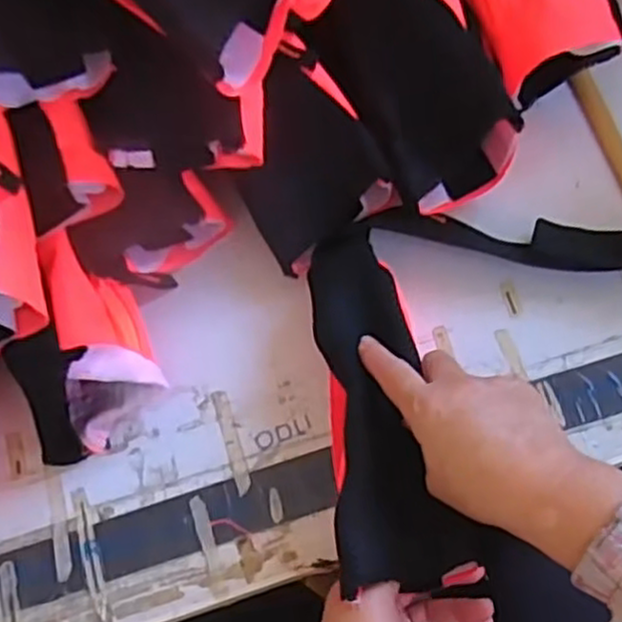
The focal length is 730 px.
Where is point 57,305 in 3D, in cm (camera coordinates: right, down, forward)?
(-14.9, 0.1, 48.5)

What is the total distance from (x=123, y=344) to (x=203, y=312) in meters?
0.066

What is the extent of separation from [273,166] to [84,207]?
0.120 meters

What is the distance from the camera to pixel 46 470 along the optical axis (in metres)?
0.505

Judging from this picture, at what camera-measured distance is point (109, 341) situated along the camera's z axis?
0.486 m

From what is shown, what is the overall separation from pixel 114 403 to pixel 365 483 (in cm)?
18.4

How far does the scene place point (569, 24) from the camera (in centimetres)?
49.3

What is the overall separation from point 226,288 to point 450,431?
0.223m

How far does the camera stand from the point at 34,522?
490mm

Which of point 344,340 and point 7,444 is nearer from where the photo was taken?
point 344,340

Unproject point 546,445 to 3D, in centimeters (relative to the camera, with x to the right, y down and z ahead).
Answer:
(12.2, 6.9, 35.9)

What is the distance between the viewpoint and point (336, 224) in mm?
516

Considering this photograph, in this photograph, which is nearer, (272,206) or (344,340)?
(344,340)

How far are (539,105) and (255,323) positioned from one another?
26.6cm

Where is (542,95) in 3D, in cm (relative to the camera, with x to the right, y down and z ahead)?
(17.3, -15.7, 55.0)

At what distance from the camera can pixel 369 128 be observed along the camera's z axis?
0.514m

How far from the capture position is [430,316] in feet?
1.639

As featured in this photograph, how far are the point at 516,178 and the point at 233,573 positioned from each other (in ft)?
1.102

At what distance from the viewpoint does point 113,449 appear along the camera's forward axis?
501 millimetres

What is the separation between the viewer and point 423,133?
51.9 centimetres

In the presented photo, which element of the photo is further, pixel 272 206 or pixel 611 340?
pixel 272 206
